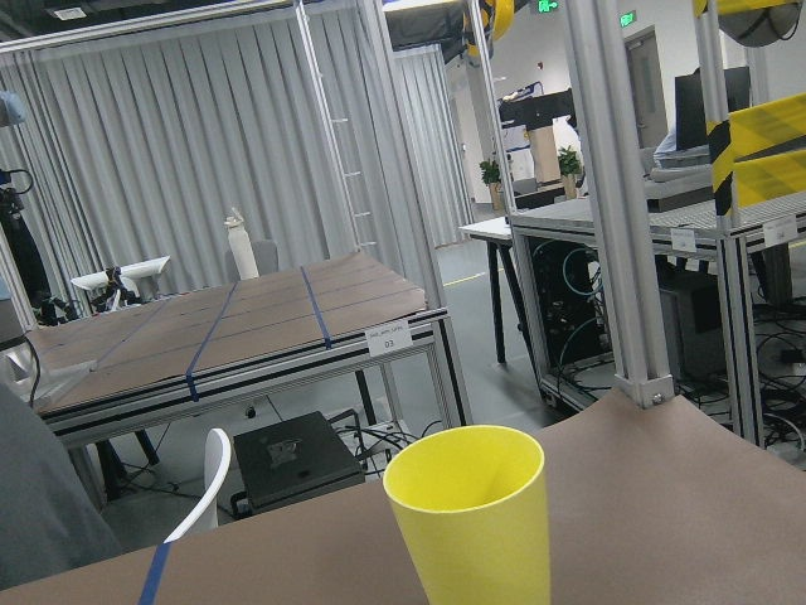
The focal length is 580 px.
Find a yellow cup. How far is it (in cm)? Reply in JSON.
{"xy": [466, 488], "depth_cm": 31.6}
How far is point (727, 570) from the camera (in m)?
0.297
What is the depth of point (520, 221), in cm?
229.5
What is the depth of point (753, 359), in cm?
127.5
